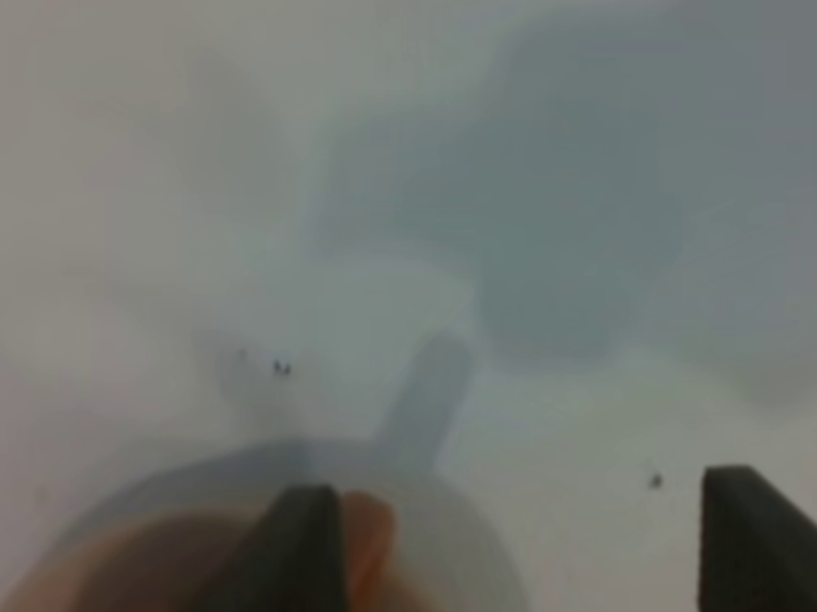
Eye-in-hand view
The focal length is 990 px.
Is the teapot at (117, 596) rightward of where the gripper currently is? Nope
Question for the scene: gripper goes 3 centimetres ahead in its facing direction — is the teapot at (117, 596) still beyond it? Yep
